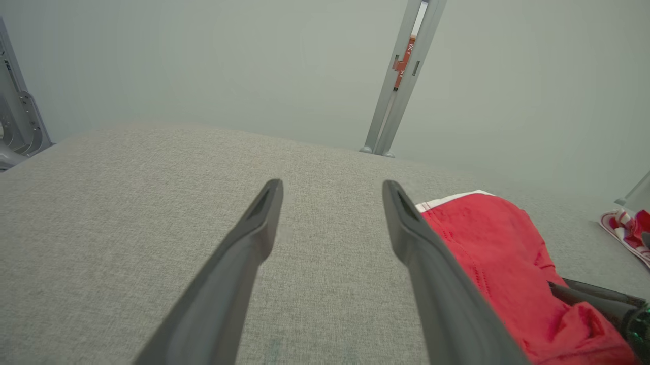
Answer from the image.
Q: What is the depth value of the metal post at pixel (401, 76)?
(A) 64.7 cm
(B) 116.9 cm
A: A
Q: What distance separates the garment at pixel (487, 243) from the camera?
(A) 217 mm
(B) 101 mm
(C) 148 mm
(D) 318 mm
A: A
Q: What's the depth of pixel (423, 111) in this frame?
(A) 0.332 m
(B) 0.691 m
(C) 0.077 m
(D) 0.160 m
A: B
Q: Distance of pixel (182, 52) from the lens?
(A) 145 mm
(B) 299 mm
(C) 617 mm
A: C
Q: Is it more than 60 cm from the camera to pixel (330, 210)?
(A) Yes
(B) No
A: B
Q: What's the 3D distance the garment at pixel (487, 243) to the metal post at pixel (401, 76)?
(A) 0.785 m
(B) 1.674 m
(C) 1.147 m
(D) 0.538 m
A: D
